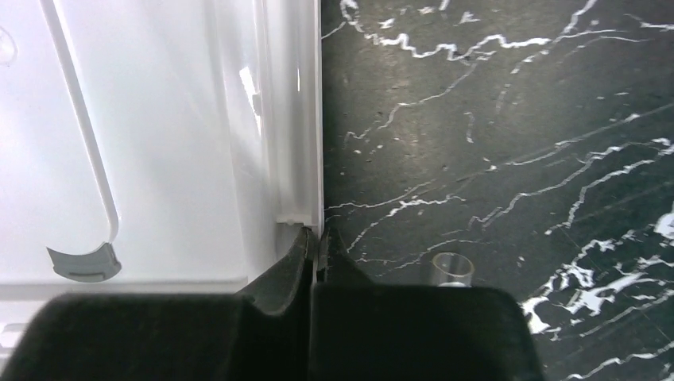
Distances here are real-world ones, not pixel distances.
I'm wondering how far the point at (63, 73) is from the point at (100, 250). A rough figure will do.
8 cm.
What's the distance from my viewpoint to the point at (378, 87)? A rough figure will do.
13 cm.
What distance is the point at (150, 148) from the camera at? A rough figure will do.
14 cm.
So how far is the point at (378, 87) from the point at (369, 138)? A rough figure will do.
2 cm.
